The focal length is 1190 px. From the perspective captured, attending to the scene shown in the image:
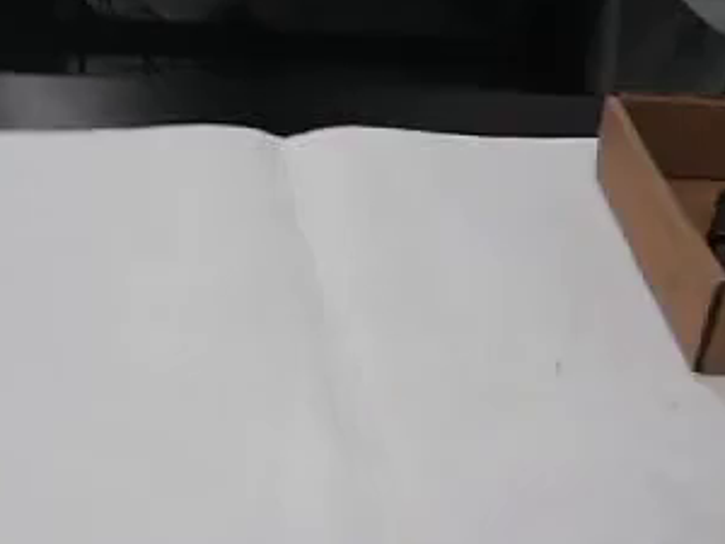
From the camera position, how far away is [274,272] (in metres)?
0.453

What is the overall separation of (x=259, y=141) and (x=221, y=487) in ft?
0.739

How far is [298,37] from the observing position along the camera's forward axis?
2.244m

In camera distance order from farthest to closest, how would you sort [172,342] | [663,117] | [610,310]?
[663,117] > [610,310] > [172,342]

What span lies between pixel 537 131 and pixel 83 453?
1.016 feet

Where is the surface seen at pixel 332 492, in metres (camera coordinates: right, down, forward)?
(-0.009, 0.066, 0.354)

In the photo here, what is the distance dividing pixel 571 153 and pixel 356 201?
4.73 inches

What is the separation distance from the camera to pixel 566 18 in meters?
2.240

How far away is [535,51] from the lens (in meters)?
2.349

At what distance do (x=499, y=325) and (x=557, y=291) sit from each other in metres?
0.038

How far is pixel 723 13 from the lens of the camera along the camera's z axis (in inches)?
52.75

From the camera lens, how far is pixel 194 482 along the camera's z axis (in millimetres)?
353

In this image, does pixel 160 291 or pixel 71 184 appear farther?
pixel 71 184

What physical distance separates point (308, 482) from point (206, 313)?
93 millimetres

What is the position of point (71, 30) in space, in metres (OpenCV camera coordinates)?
(-0.505, -0.419, 2.128)

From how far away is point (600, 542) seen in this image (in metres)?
0.346

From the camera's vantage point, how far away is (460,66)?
2291mm

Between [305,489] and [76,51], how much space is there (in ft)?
6.242

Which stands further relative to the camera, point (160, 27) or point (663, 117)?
point (160, 27)

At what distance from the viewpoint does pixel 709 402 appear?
1.348 feet

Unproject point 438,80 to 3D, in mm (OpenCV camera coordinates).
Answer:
(145, -361, 2274)

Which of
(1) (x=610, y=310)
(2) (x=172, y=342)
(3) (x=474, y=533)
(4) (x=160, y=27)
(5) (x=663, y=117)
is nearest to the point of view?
(3) (x=474, y=533)
